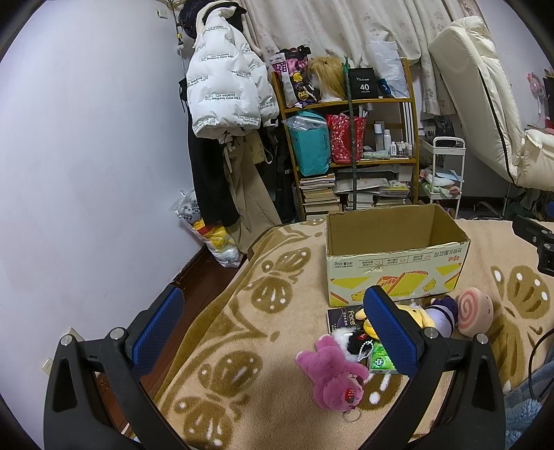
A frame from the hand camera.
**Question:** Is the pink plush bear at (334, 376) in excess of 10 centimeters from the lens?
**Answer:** Yes.

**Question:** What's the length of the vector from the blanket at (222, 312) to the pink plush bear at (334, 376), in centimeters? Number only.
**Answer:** 27.0

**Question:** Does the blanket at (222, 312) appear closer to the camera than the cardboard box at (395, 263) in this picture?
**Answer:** No.

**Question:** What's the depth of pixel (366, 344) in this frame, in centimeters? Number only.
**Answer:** 23.4

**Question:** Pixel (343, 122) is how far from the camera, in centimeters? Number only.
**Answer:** 92.2

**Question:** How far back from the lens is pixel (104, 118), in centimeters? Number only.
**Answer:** 65.5

